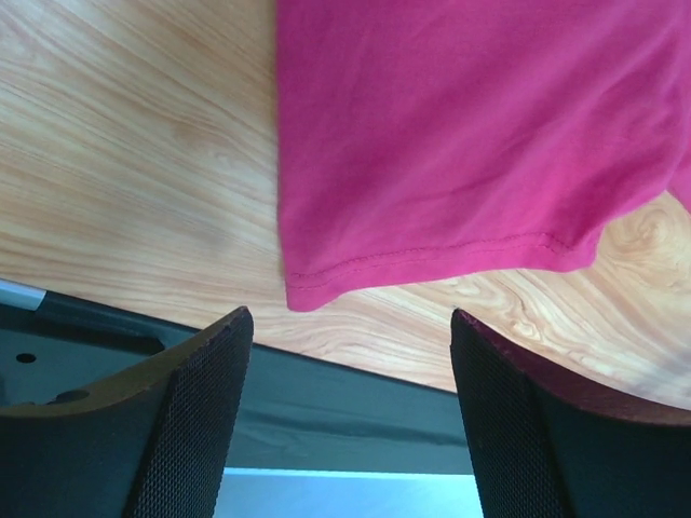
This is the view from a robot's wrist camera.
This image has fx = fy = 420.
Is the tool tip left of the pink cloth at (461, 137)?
Yes
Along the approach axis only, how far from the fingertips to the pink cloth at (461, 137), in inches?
2
